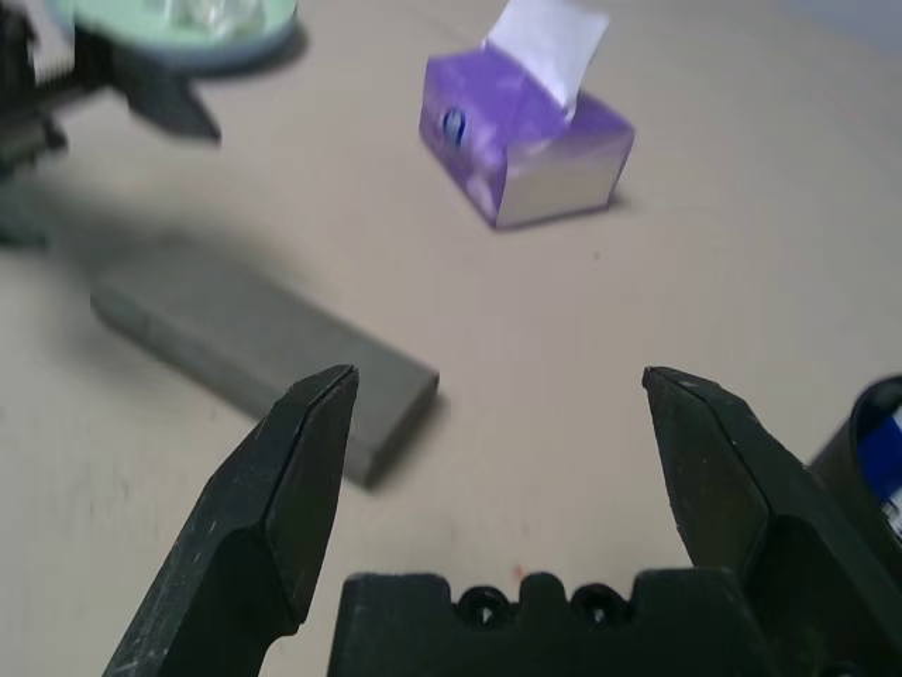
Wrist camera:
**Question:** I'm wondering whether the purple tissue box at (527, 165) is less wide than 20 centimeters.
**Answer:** Yep.

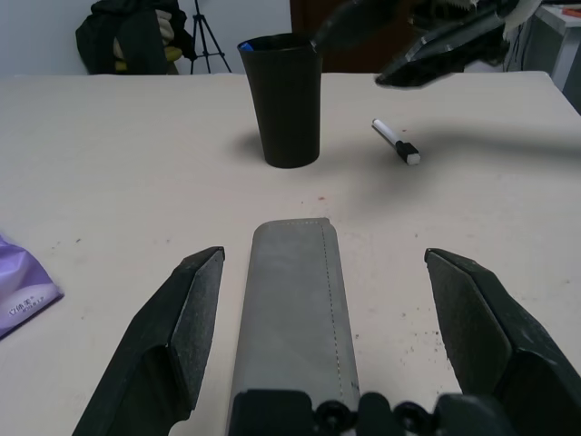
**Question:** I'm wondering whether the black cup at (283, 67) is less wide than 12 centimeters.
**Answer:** Yep.

